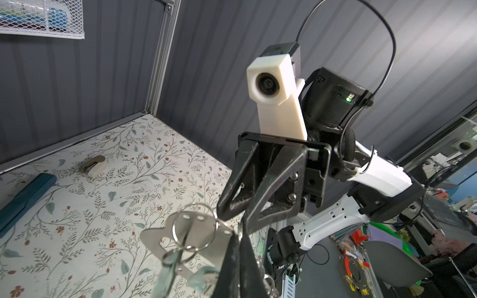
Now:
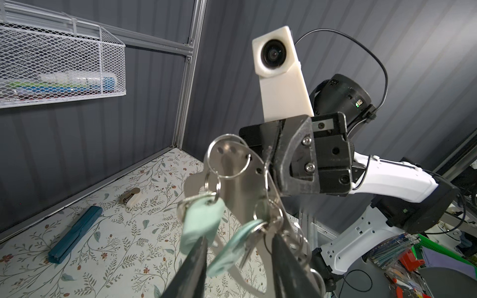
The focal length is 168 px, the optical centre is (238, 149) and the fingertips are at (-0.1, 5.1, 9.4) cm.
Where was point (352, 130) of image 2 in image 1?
[350, 121]
